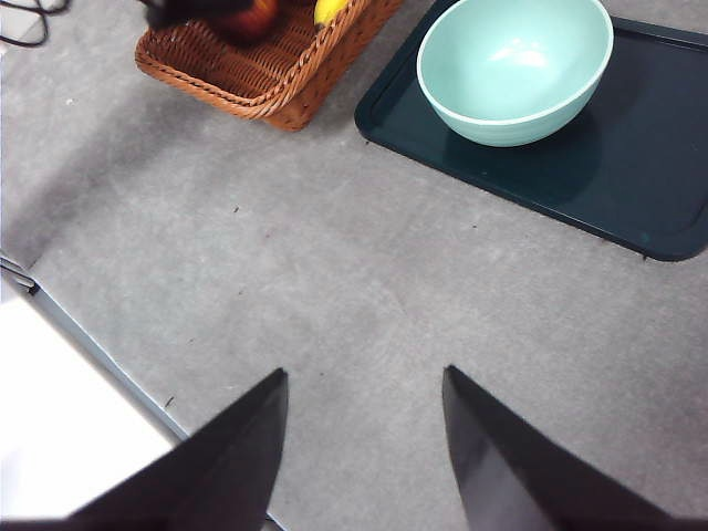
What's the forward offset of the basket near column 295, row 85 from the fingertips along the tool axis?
About 11.3 in
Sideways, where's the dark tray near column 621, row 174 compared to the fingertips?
Right 6.5 in
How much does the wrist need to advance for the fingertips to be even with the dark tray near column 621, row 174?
About 8.5 in
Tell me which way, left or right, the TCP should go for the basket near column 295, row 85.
Left
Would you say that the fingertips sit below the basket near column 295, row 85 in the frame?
Yes
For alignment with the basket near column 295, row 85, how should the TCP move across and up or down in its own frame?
Left 1.9 in / up 2.4 in
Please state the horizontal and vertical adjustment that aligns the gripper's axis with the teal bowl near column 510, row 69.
Right 4.3 in / up 2.9 in
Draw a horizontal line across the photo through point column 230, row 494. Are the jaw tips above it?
Yes
